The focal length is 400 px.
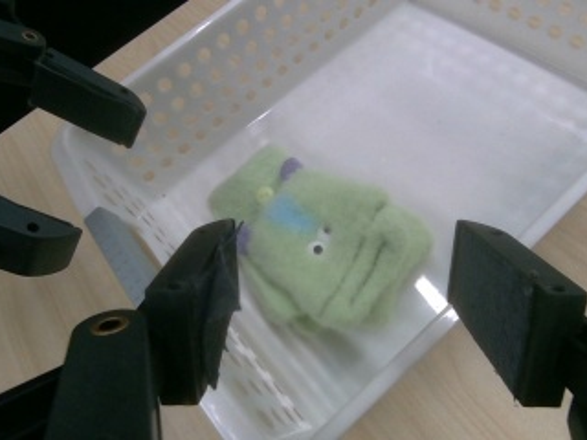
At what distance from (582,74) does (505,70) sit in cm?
4.6

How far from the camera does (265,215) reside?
211 millimetres

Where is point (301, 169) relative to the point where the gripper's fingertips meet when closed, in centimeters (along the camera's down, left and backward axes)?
(-3.3, 0.8, -10.0)

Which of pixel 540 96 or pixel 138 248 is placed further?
pixel 540 96

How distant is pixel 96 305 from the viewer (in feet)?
0.87

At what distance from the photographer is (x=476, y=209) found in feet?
0.76

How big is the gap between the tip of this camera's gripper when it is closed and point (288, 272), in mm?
88

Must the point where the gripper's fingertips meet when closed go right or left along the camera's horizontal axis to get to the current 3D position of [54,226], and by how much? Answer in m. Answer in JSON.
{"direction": "left", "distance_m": 0.080}

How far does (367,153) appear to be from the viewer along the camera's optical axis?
0.876 ft

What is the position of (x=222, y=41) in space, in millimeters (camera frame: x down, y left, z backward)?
(-112, 44, -250)

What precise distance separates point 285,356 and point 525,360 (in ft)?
0.54

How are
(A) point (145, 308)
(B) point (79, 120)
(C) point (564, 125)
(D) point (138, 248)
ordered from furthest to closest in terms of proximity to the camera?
(C) point (564, 125) → (D) point (138, 248) → (B) point (79, 120) → (A) point (145, 308)

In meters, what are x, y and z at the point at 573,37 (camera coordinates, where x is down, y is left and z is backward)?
(-0.114, -0.174, -0.240)

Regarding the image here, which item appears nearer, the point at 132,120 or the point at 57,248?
the point at 57,248

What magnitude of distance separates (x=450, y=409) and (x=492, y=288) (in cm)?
13.8

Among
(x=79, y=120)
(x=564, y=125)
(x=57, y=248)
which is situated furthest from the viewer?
(x=564, y=125)

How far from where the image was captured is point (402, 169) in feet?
0.84

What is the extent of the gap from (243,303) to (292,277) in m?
0.06

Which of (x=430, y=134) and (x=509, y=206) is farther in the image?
(x=430, y=134)

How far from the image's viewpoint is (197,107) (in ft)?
0.88

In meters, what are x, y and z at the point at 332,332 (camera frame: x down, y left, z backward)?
(0.062, -0.022, -0.220)

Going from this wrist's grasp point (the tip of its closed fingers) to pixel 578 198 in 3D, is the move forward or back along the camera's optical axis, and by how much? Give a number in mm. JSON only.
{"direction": "forward", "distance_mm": 27}

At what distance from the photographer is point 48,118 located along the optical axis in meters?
0.36

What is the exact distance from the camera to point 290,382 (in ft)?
0.70

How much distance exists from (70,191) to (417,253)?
17.5cm

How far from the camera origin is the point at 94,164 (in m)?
0.23

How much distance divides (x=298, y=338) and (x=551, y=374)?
0.538 ft
